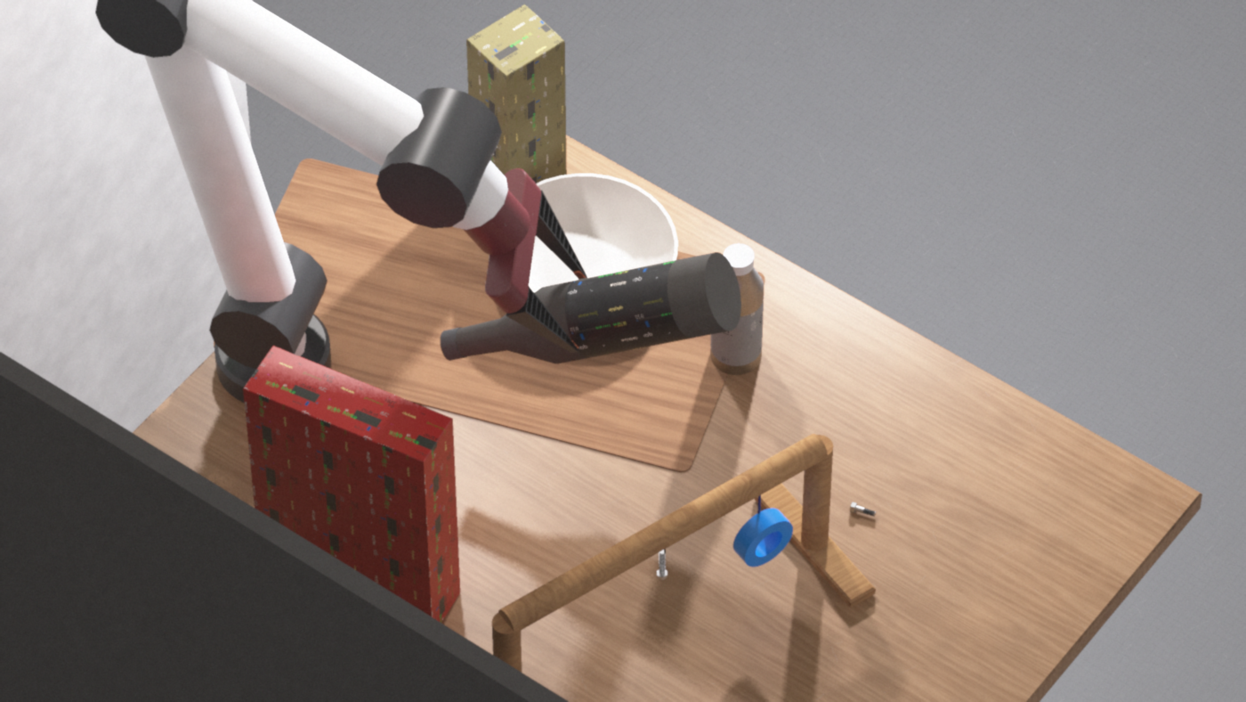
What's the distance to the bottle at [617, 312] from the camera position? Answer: 4.80 m
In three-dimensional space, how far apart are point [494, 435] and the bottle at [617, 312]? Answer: 0.29 m
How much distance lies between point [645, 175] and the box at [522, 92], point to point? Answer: 1.24 m
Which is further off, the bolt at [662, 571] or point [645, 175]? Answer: Point [645, 175]
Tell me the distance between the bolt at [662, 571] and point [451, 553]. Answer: 0.21 m
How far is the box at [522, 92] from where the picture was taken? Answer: 5.08 m
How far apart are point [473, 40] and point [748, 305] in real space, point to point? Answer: 0.39 m
